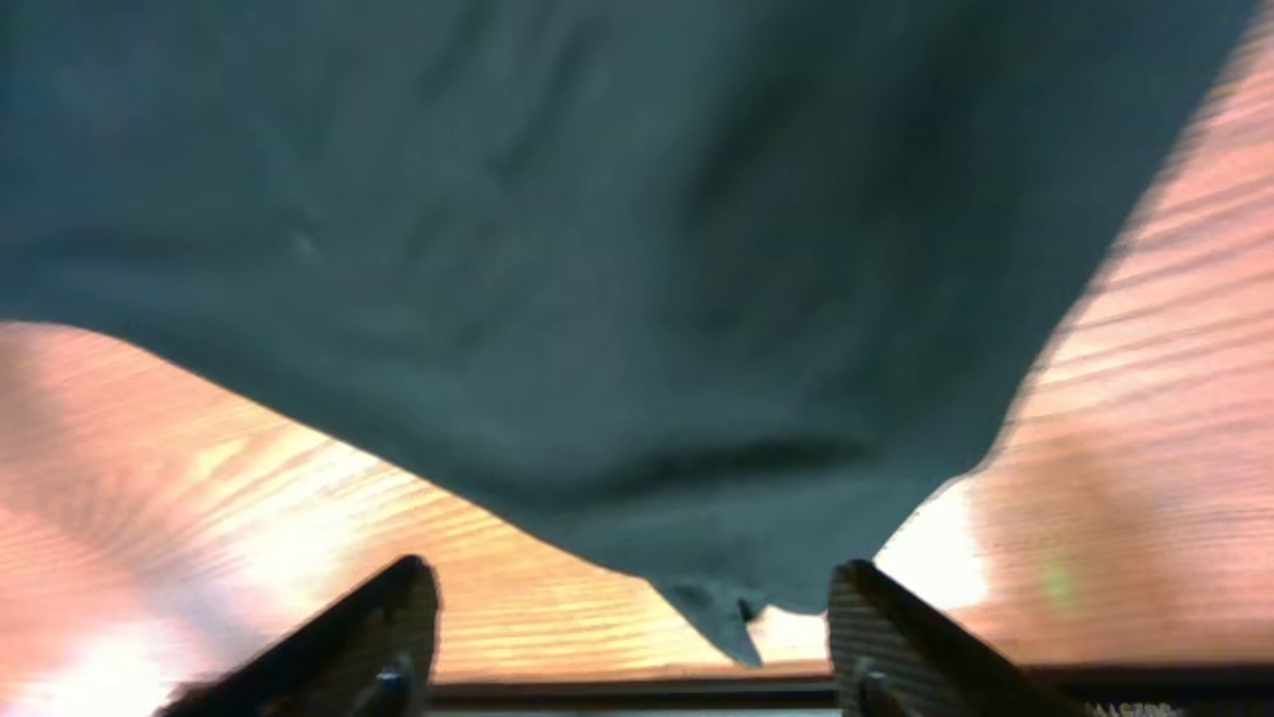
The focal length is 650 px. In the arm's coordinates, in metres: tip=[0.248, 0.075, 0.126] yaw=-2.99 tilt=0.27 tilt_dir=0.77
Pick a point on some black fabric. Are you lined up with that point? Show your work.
Black fabric: at (647, 255)
Where the gripper would land: (730, 231)
Offset right in the image ≈ -0.027 m
Offset up in the image ≈ -0.011 m
Image right, in the arm's axes = (cos(yaw), sin(yaw)) = (cos(-2.99), sin(-2.99)) = (-0.989, -0.151)
Image up, in the arm's axes = (-sin(yaw), cos(yaw)) = (0.151, -0.989)
Move = offset right × image right + offset up × image up = -0.027 × (-0.989, -0.151) + (-0.011) × (0.151, -0.989) = (0.025, 0.015) m
New position = tip + move = (0.248, 0.075) + (0.025, 0.015) = (0.273, 0.090) m
Distance to move = √(0.025² + 0.015²) = 0.029 m
Lined up (within 0.02 m)? 0.029 ≥ 0.02, so no
